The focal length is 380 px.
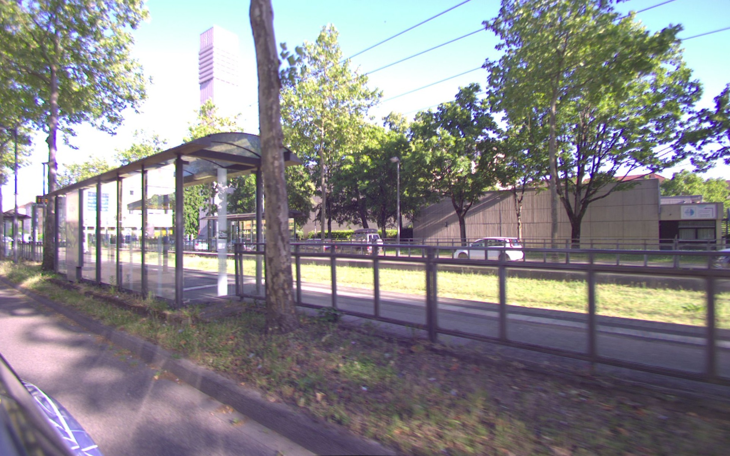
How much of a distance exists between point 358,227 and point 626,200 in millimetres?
33449

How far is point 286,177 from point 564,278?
9433mm

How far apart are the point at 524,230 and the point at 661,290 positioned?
2883cm

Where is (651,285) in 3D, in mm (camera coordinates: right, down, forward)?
(7297, 1428, 9480)

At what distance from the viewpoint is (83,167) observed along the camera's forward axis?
45.3 metres

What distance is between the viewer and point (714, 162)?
23.9 meters

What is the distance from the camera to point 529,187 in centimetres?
3536

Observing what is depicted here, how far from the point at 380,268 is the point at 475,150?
99.2ft

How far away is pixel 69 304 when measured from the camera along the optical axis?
7.52 meters

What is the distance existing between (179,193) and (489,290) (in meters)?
7.09

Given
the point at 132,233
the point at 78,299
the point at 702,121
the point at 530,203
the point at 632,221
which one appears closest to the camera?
the point at 132,233

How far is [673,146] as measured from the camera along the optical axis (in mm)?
25689

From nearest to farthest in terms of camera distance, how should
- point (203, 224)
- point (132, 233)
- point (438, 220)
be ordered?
1. point (132, 233)
2. point (438, 220)
3. point (203, 224)

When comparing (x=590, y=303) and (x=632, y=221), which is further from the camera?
(x=632, y=221)

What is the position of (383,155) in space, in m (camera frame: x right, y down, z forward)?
(2.15, -6.23, 33.95)

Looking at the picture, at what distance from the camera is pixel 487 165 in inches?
1197

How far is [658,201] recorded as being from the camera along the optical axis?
30282mm

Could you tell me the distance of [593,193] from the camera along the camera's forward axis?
89.0ft

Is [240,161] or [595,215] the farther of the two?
[595,215]

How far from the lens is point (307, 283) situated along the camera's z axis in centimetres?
1116

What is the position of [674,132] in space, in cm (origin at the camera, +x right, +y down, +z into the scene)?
(2009, -586, 2417)

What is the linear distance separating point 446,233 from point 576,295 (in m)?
33.9

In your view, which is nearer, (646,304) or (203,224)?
(646,304)
